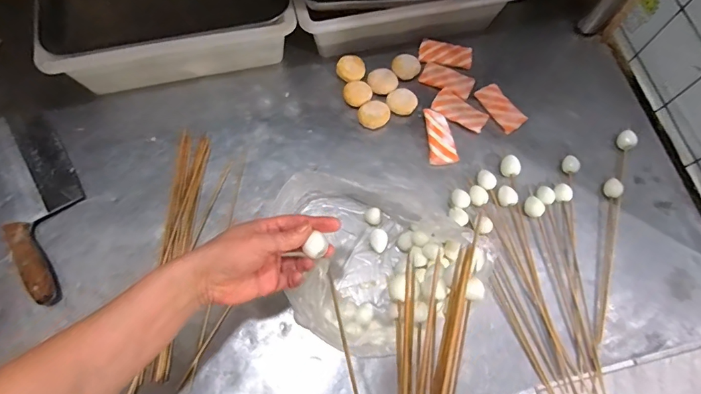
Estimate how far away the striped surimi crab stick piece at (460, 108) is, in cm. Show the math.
Edge pixels: (435, 95), (483, 126)
Real size ≈ 8.3 cm
Apparent size = √((483 − 435)² + (126 − 95)²) = 57 px
Focal length ≈ 430 px
Distance = focal length × real size / apparent size = 430 × 8.3 / 57 = 62.6 cm
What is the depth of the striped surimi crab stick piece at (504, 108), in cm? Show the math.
Edge pixels: (481, 87), (518, 128)
Real size ≈ 8.1 cm
Apparent size = √((518 − 481)² + (128 − 87)²) = 55 px
Distance = focal length × real size / apparent size = 430 × 8.1 / 55 = 63.3 cm
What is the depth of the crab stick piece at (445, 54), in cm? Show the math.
Edge pixels: (418, 49), (472, 58)
Real size ≈ 8.5 cm
Apparent size = √((472 − 418)² + (58 − 49)²) = 55 px
Distance = focal length × real size / apparent size = 430 × 8.5 / 55 = 66.5 cm
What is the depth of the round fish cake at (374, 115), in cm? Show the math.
Edge pixels: (357, 114), (390, 114)
Real size ≈ 5.0 cm
Apparent size = 390 − 357 = 33 px
Distance = focal length × real size / apparent size = 430 × 5.0 / 33 = 65.2 cm
